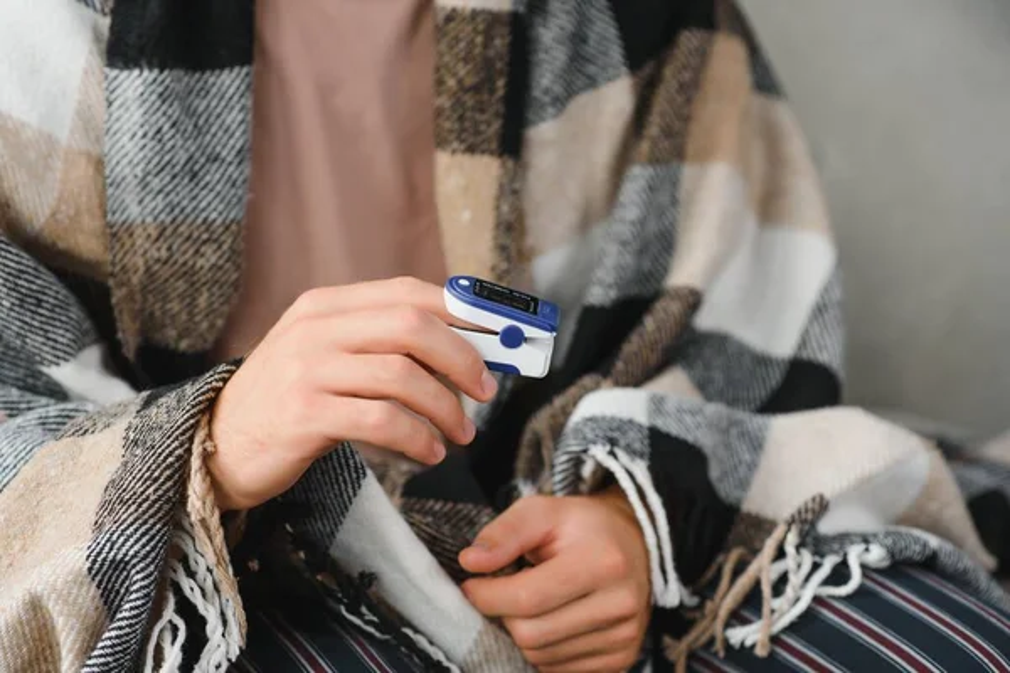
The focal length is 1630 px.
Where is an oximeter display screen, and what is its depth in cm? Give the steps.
Pixel: (505, 296)
Opposite edges: (473, 286), (537, 307)
Apparent size = sqrt((537 - 473)**2 + (307 - 286)**2) = 67 px
Real size ~ 3.5 cm
Depth = focal length * real size / apparent size = 1630 * 3.5 / 67 = 85.1 cm
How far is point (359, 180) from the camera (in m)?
1.115
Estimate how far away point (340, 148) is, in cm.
110.6
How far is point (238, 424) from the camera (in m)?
0.863
